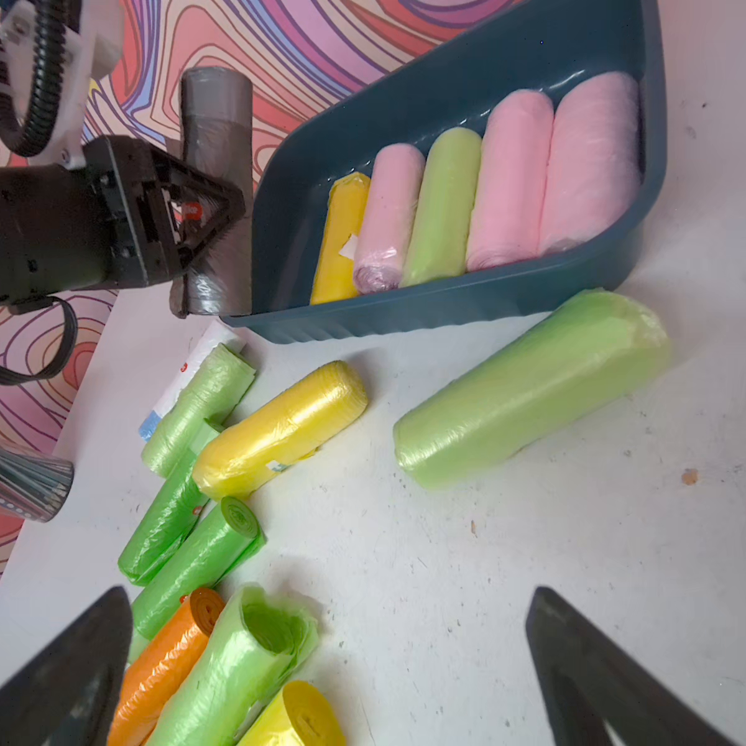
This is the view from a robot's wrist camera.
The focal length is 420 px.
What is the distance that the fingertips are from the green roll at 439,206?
30.0 centimeters
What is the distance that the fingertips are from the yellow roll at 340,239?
33.8 centimeters
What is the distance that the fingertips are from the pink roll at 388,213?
31.7 centimeters
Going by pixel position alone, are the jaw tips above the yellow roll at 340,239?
no
